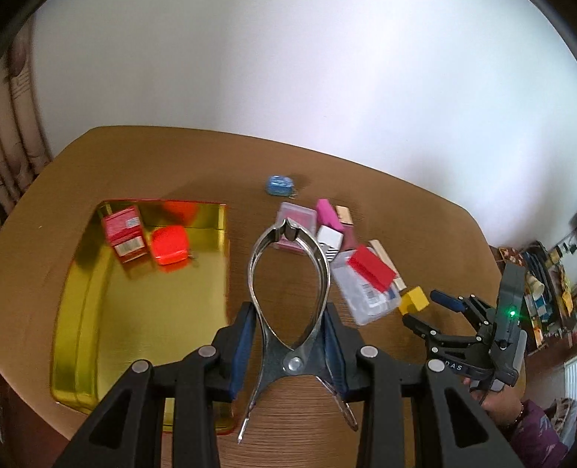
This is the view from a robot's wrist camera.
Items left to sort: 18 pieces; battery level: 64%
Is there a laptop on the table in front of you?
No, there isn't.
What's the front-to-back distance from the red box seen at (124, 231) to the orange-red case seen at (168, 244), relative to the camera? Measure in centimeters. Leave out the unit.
4
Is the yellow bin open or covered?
The yellow bin is open at the top.
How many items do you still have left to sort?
18 pieces
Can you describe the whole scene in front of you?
A brown table with a curved far edge stands in front of a pale wall. A yellow bin with red items in it is on the left, and a loose group of small colourful objects lies to its right. A second, black gripper reaches in from the right, near a small yellow object.
